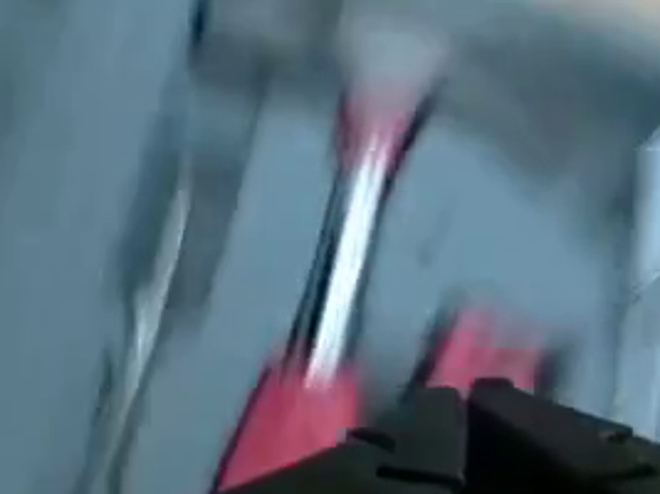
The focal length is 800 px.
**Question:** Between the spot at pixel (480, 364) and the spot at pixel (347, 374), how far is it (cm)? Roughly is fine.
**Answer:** about 3 cm

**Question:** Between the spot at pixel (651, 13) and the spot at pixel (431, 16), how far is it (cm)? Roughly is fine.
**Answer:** about 6 cm

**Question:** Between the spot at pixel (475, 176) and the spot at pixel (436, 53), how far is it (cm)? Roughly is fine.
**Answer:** about 3 cm

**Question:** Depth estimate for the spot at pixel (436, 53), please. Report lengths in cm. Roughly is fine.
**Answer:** about 18 cm

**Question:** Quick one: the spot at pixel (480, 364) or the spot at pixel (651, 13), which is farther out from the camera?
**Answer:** the spot at pixel (651, 13)

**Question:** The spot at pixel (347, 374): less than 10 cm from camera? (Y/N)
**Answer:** N

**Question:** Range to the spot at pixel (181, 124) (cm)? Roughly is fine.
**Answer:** about 17 cm

